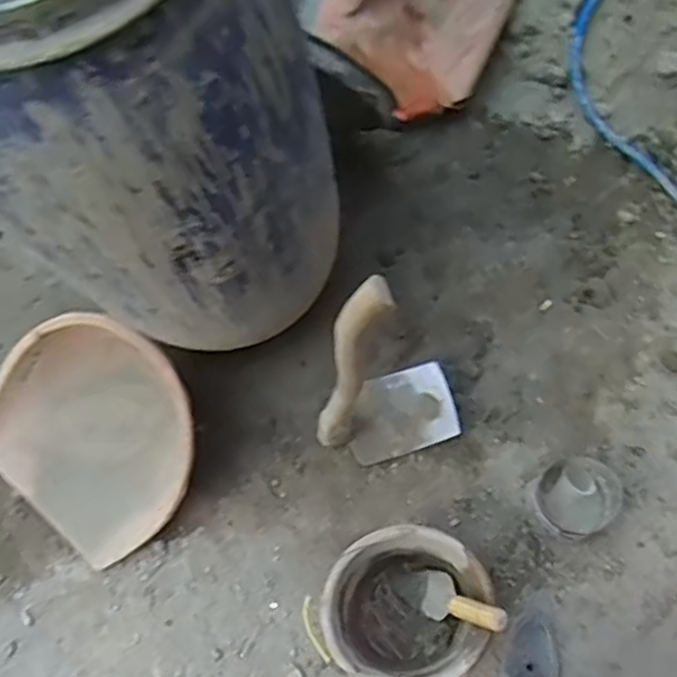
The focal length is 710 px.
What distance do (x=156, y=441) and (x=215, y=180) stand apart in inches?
30.69

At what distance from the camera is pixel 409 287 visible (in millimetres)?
1620

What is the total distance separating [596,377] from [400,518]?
0.521m

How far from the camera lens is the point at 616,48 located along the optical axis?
63.23 inches

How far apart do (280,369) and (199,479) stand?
277 millimetres

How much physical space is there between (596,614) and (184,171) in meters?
1.084

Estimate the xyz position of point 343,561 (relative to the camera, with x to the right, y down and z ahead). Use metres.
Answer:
(0.010, 0.386, 1.201)

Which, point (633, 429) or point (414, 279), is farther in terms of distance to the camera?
point (414, 279)

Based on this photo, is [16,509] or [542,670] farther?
[16,509]

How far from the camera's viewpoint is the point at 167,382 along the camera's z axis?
1377mm

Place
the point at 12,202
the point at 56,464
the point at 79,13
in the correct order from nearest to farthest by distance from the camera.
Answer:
the point at 79,13
the point at 12,202
the point at 56,464

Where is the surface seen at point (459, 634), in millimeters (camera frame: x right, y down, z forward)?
(220, 542, 1234)

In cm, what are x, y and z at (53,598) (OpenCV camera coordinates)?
(-55.6, 51.7, 144.0)

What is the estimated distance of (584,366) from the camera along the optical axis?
4.904 feet

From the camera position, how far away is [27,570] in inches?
57.70

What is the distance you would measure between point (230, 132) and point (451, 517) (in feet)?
2.900

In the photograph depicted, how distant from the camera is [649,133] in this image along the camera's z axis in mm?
1668

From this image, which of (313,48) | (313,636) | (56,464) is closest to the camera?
(313,636)

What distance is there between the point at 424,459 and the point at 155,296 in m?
0.643

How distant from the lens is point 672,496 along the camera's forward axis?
1318 mm

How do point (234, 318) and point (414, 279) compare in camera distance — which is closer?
point (234, 318)

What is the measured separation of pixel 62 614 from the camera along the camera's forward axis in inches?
56.21

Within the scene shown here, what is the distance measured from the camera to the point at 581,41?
65.29 inches
